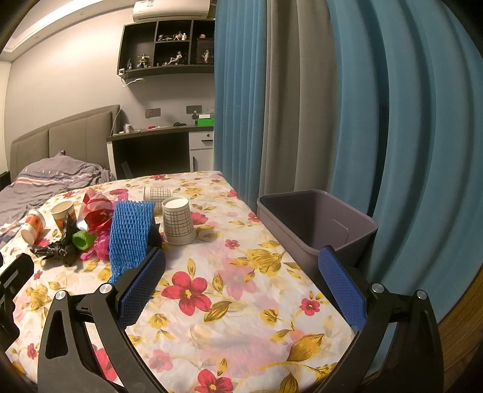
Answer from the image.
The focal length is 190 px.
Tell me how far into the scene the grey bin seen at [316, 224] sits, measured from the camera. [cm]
That's 52.6 centimetres.
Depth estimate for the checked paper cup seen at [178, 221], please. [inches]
About 12.7 inches.
